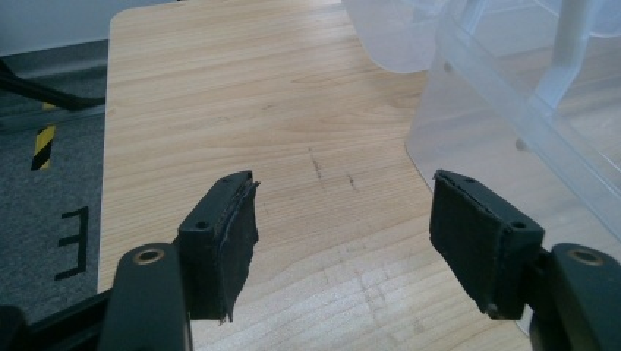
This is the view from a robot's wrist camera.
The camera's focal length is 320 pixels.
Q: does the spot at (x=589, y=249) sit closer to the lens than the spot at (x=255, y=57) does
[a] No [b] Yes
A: b
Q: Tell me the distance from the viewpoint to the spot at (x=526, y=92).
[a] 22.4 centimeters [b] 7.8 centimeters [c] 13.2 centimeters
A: c
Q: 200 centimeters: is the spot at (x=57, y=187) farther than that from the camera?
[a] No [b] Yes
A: a
